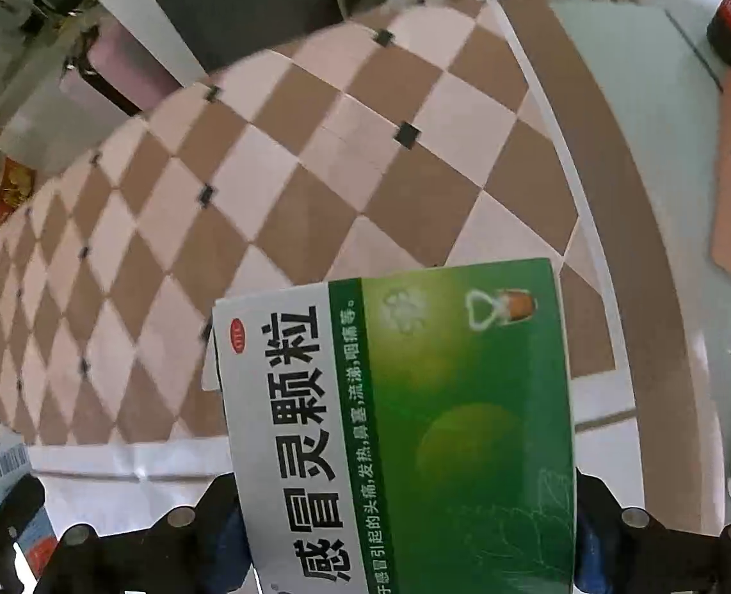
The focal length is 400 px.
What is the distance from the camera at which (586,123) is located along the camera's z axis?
17.0 centimetres

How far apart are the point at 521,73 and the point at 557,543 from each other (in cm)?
22.0

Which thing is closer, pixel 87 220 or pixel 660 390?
pixel 660 390

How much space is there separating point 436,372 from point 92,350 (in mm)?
242

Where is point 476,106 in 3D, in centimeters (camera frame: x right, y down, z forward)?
(5.5, -10.1, 18.5)

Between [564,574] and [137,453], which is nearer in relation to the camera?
[564,574]

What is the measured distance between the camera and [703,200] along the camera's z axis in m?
0.15

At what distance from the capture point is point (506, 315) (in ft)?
0.26

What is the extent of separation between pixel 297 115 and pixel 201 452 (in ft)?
0.62

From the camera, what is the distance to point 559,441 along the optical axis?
0.242 feet

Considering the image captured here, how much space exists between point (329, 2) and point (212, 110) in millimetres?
597

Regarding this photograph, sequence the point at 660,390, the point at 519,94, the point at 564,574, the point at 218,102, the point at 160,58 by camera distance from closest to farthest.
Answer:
the point at 564,574 < the point at 660,390 < the point at 519,94 < the point at 218,102 < the point at 160,58

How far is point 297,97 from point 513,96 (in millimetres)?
122

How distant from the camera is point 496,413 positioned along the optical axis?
0.251ft

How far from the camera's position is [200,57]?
2.481ft

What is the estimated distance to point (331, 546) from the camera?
80mm

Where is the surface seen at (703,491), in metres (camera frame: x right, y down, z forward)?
(0.159, 0.089, 0.119)

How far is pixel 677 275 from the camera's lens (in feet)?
0.47

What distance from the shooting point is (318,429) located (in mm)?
83

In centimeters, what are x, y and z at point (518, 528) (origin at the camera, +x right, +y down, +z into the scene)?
(3.3, 5.1, 7.3)

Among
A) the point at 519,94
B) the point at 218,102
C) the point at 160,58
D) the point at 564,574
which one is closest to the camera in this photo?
the point at 564,574

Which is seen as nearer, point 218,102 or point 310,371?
point 310,371

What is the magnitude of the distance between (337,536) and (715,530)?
0.623 ft
